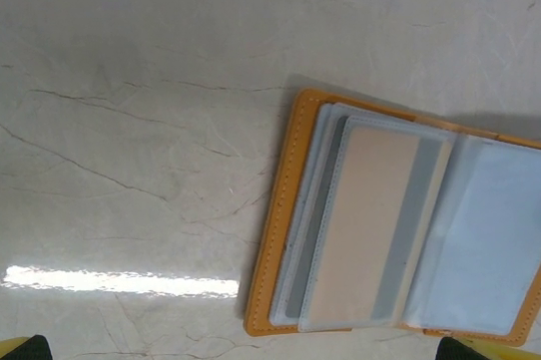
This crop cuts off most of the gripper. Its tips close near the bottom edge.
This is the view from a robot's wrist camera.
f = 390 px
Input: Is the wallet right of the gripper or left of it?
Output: right
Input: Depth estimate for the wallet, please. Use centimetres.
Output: 17.3 centimetres
